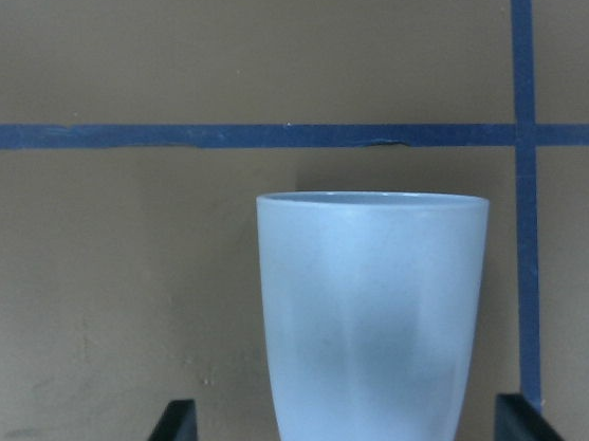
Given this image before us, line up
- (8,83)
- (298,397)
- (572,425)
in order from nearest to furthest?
(298,397), (8,83), (572,425)

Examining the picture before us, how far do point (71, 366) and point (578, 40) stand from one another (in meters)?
0.261

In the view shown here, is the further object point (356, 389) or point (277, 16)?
point (277, 16)

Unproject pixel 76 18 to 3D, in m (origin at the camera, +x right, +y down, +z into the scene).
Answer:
(-0.087, -0.081, 0.199)

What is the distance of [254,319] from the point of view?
0.677ft

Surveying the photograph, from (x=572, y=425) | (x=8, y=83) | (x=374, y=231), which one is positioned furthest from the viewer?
(x=572, y=425)

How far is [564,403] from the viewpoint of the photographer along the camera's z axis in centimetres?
21.9

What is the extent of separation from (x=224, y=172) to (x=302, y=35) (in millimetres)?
67

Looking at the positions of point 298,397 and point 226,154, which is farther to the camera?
point 226,154

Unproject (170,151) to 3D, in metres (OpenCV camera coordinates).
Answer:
(-0.051, -0.028, 0.203)

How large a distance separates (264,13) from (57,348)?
0.162m

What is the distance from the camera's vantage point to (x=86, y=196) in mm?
200

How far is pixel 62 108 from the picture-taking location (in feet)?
0.652

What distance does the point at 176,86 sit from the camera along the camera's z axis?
0.203 metres

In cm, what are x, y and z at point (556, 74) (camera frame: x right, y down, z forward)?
(11.8, -6.6, 21.7)

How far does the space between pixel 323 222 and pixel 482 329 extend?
114 mm

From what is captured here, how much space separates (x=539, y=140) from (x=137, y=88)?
6.90 inches

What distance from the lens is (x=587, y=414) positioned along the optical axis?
220 mm

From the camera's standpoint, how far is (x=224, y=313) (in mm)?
205

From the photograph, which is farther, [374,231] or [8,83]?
[8,83]

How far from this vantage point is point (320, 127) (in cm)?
20.8

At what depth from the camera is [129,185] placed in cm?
20.1

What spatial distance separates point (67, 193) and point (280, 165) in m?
0.087
